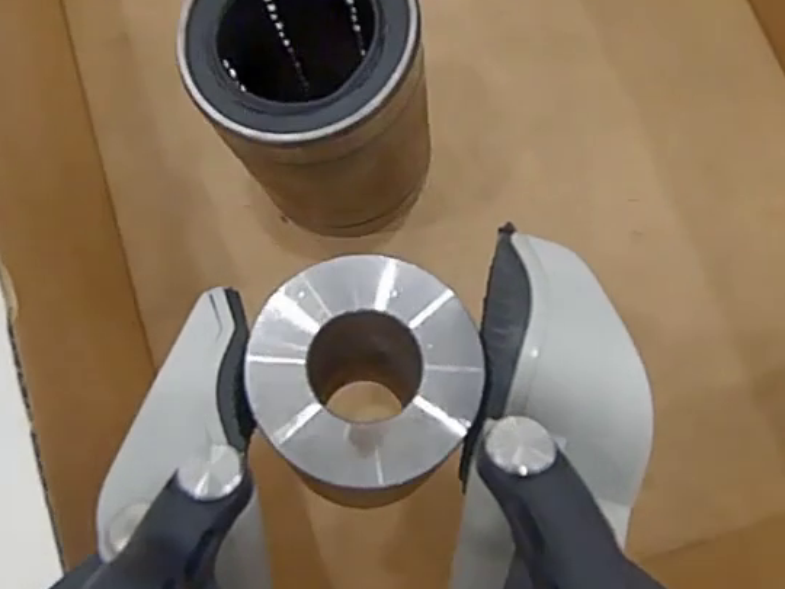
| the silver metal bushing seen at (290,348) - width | 3.7 centimeters. |
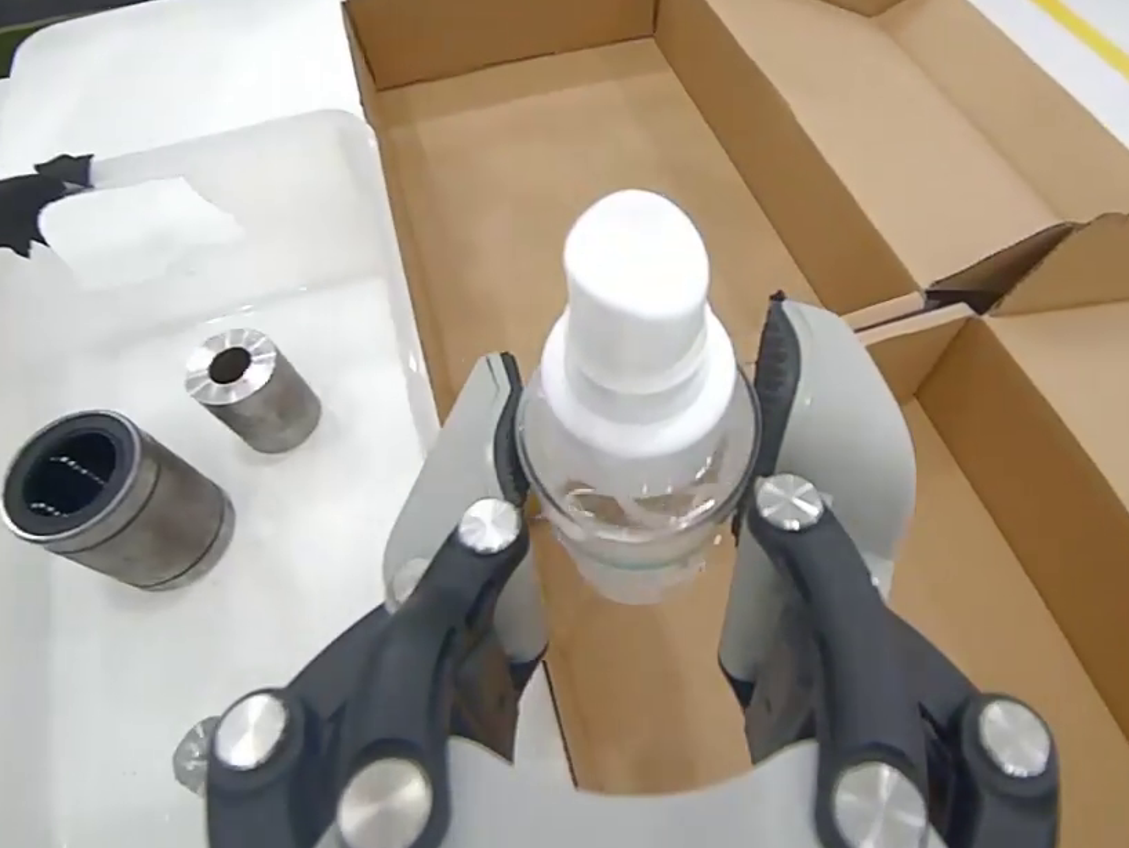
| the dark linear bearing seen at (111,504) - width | 5.4 centimeters. |
